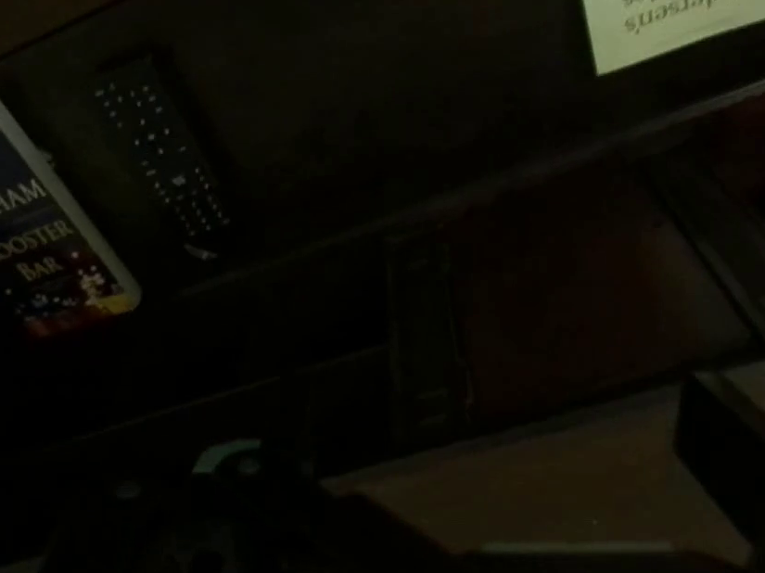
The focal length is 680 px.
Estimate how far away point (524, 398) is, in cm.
37.7
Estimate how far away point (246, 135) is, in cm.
51.8
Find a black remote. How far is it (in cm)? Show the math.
Location: (135, 104)
Endpoints: (117, 68), (217, 256)
Apparent size = sqrt((217 - 117)^2 + (256 - 68)^2) = 213 px
Actual size ≈ 15.7 cm
Depth = focal length * actual size / apparent size = 680 * 15.7 / 213 = 50.1 cm
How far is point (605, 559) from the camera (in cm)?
9.5
